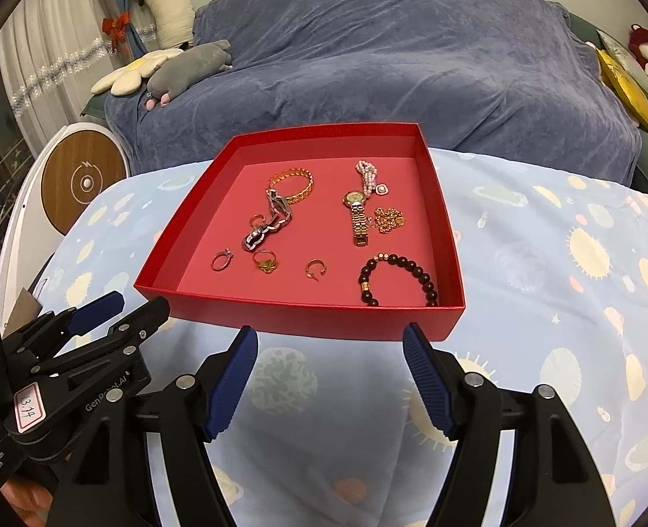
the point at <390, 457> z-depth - 0.129 metres
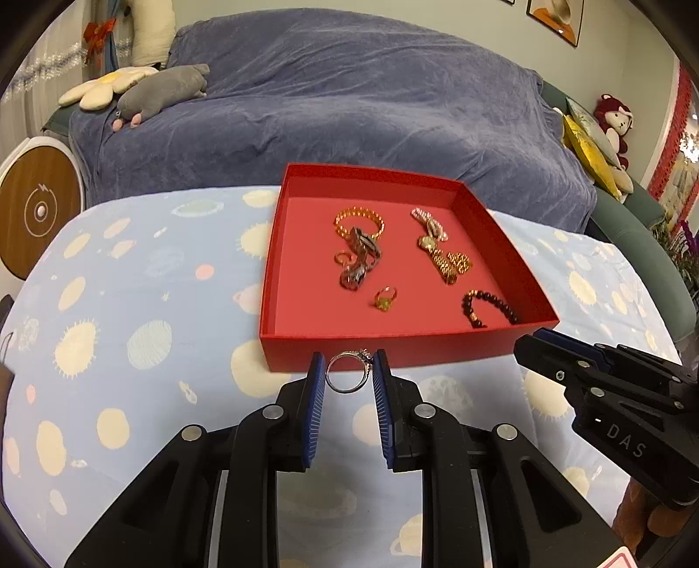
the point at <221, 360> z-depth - 0.180 metres
